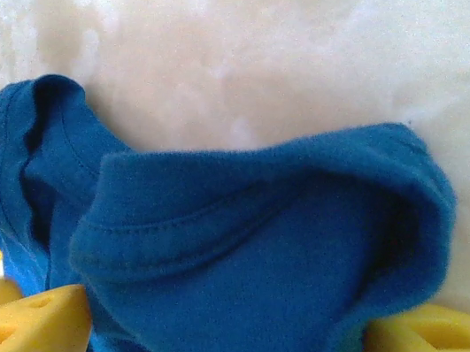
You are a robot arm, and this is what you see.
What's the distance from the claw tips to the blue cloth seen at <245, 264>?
roughly 0.9 in
